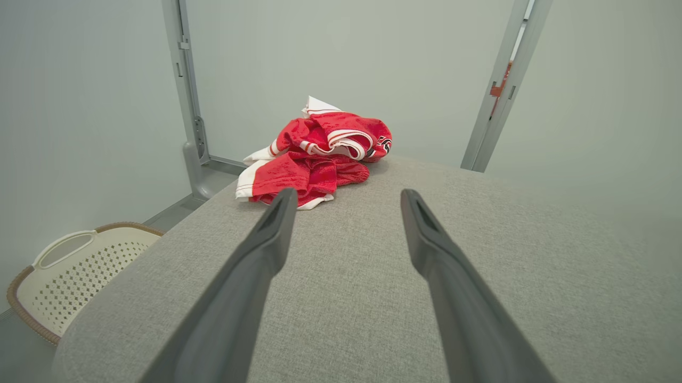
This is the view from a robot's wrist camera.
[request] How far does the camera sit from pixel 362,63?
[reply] 745 mm.
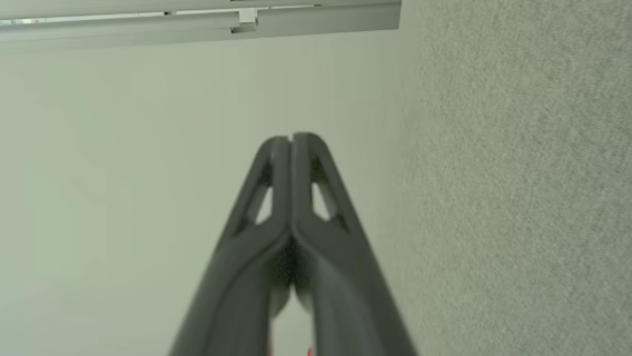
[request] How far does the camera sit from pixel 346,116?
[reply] 864 mm.
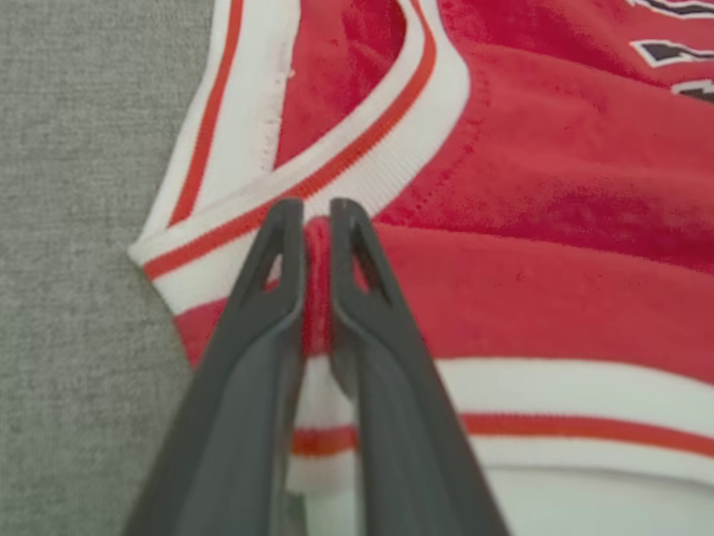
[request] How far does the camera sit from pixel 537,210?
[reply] 131 mm.
